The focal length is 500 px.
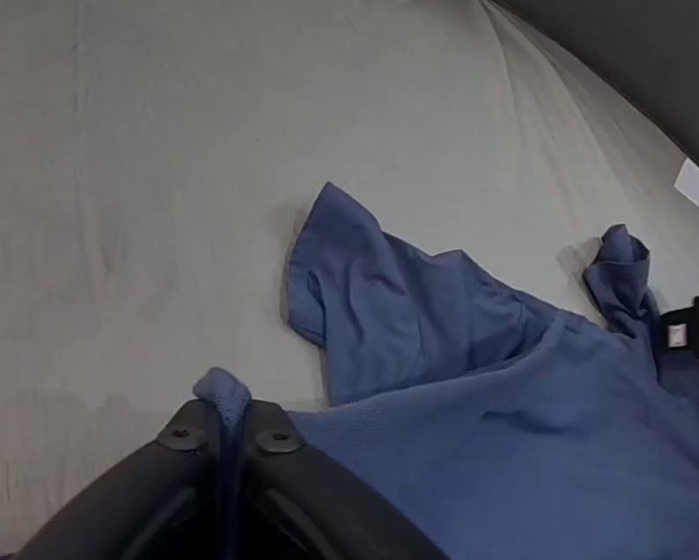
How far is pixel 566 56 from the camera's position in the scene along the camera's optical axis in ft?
3.006

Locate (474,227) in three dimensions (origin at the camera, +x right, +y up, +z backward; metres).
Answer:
(0.122, 0.047, -0.478)

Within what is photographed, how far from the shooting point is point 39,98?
1.290ft

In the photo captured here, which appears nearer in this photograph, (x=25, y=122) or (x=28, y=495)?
(x=28, y=495)

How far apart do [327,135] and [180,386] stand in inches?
12.03

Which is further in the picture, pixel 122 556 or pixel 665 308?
pixel 665 308

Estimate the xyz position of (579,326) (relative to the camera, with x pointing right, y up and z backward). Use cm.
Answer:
(19.4, -4.4, -40.2)

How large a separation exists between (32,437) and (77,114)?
30.6 cm

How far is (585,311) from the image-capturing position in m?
0.456

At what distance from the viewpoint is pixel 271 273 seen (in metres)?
0.369

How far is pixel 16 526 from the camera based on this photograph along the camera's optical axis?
209 mm

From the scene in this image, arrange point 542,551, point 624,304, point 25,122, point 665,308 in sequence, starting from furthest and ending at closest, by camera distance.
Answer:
point 665,308, point 624,304, point 25,122, point 542,551

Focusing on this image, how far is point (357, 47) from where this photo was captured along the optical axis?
0.646 m

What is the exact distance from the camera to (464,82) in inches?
26.61

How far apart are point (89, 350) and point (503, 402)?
0.273 m

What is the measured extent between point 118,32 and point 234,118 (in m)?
0.213

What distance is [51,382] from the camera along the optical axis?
262 millimetres

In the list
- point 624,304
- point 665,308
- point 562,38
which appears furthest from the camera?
point 562,38

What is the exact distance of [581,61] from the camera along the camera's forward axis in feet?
3.046

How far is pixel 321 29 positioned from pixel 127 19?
0.277 meters

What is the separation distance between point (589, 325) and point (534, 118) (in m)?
0.380

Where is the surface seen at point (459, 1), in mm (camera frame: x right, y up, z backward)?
(258, 569, -939)

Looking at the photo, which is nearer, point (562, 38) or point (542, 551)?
point (542, 551)
